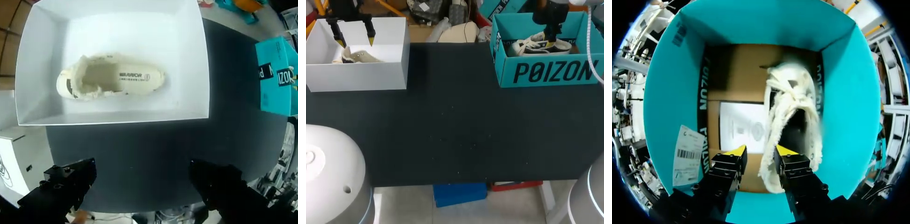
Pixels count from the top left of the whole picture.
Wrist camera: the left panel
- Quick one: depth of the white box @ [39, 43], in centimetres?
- Roughly 20.4 centimetres
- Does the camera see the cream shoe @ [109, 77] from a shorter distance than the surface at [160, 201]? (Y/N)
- Y
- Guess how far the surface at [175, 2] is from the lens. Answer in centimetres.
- Roughly 26.0 centimetres
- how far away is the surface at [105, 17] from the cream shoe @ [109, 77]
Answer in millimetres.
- Roughly 202 millimetres
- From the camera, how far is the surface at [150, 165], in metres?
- Roughly 0.352 metres
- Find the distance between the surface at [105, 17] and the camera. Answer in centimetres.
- Roughly 29.1 centimetres
